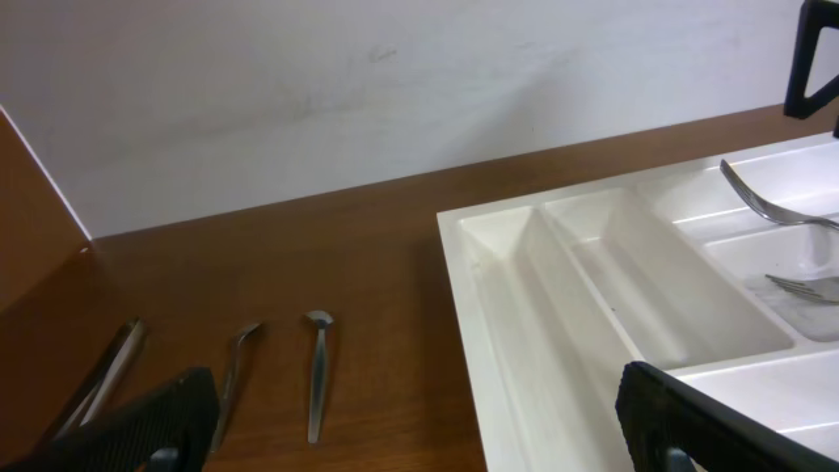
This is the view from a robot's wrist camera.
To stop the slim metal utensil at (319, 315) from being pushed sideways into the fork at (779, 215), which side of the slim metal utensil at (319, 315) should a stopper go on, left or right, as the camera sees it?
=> right
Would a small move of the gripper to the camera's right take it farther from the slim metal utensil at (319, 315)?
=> yes
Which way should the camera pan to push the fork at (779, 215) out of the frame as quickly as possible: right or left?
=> left
